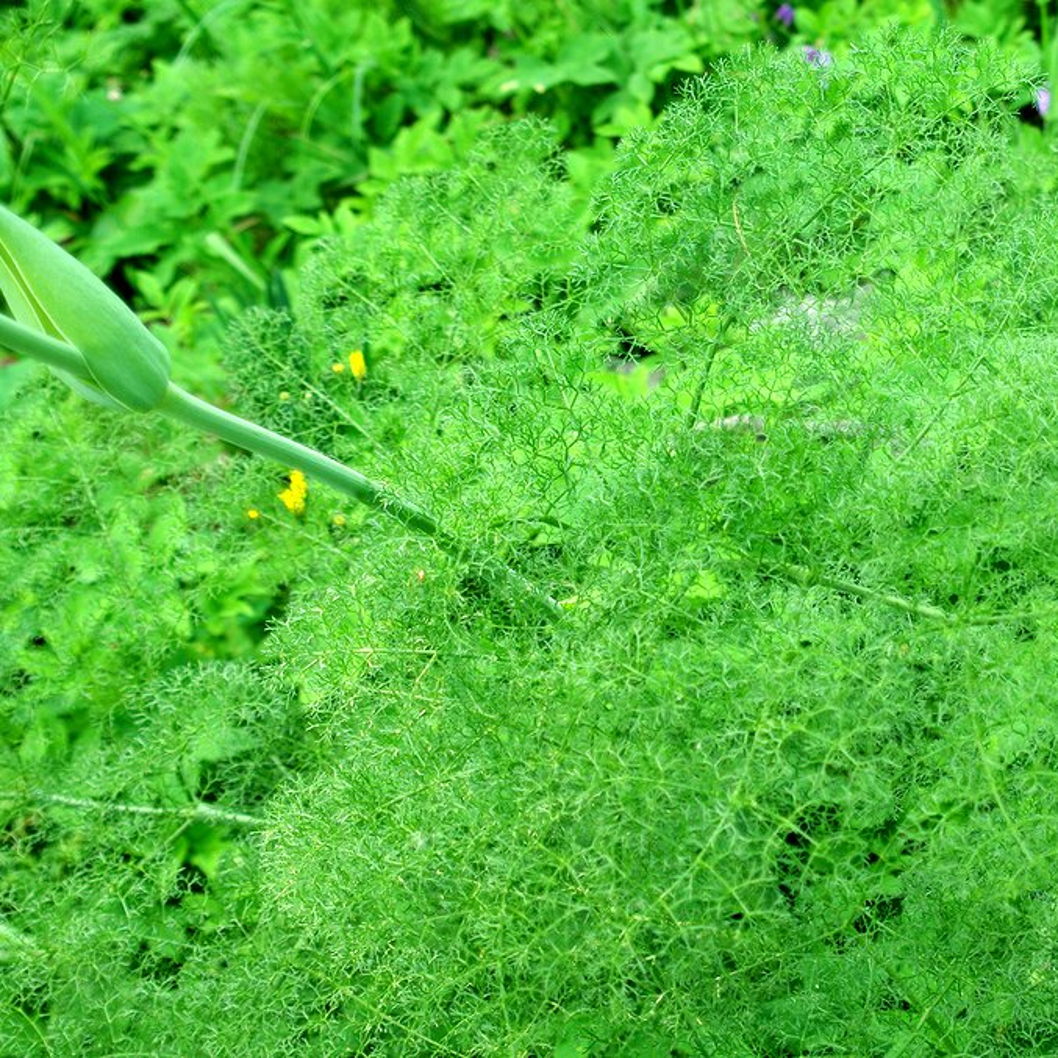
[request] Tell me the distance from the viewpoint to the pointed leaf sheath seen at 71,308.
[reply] 645 mm.
